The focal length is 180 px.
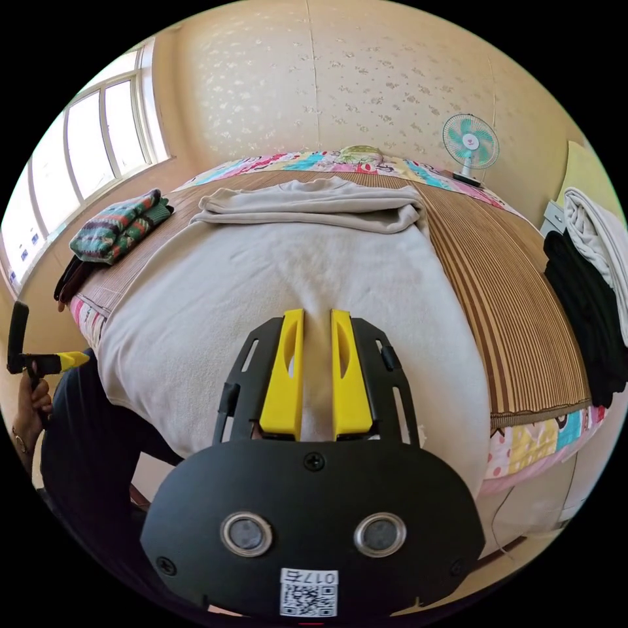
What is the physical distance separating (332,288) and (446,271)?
18.3cm

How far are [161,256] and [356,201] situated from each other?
1.268 feet

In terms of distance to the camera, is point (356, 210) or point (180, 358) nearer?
point (180, 358)

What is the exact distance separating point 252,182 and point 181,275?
2.005 feet

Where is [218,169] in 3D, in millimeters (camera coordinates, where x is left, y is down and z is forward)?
(839, -1345, 1155)

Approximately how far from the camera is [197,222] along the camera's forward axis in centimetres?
32.5

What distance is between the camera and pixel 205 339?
17.3cm

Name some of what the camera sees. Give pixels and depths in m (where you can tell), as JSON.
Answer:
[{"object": "white long sleeve", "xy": [294, 275], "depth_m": 0.220}, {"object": "folded striped knit", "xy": [118, 226]}, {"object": "small fan", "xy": [470, 140]}, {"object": "woven mat", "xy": [503, 288]}]

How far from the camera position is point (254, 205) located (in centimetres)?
34.7

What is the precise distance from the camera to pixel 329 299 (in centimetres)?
19.5

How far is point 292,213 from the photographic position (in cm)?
30.9

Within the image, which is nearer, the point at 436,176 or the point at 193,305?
the point at 193,305

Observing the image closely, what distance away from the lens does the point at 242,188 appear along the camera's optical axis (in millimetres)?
563

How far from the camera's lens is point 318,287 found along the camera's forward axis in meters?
0.206

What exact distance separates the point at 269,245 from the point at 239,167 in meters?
1.367

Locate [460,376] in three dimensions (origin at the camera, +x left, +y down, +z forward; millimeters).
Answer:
(-132, 49, 128)

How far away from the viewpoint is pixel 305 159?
0.965 meters

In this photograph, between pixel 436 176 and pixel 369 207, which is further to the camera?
pixel 436 176
